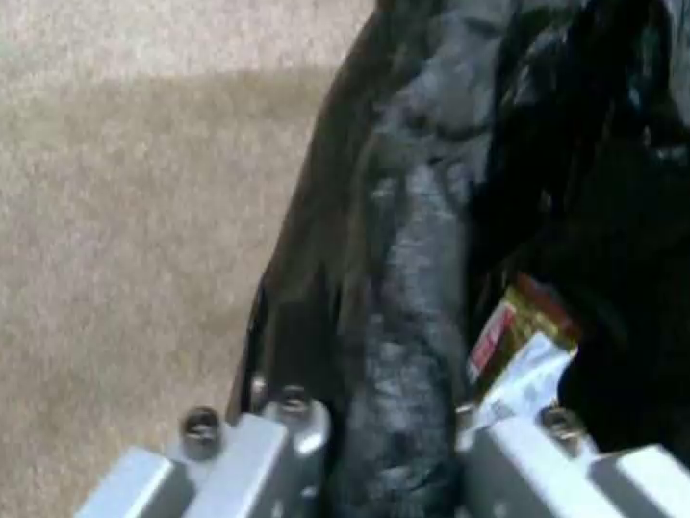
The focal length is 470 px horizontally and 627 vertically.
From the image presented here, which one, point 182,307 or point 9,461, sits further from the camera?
point 182,307

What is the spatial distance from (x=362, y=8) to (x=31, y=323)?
39.9 centimetres

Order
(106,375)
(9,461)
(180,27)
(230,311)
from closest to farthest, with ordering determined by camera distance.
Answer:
(9,461) < (106,375) < (230,311) < (180,27)

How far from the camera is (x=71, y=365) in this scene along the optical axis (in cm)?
27.7

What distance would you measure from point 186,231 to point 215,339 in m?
0.065

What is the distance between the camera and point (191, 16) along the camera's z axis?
1.336 ft

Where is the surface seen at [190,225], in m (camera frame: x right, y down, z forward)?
(-0.116, -0.019, 0.345)

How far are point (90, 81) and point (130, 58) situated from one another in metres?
0.036

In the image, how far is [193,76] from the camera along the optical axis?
0.388m

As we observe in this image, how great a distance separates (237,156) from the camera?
1.258 feet

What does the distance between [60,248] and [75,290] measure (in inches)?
0.95

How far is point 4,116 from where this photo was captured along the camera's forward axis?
0.305 m

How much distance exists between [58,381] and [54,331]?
2.4 centimetres

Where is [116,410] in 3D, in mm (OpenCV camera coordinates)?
(-144, 72, 282)

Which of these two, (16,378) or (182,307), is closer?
(16,378)

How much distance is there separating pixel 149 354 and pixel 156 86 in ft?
0.549

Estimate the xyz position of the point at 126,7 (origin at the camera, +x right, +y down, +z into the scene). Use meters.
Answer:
(-0.181, -0.156, 0.379)

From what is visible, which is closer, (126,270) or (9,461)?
(9,461)

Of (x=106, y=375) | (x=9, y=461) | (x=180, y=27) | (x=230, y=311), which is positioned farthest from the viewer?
(x=180, y=27)

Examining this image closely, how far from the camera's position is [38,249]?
289mm

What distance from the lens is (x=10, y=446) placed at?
249 millimetres

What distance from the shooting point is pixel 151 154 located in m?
0.348

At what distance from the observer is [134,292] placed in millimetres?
310
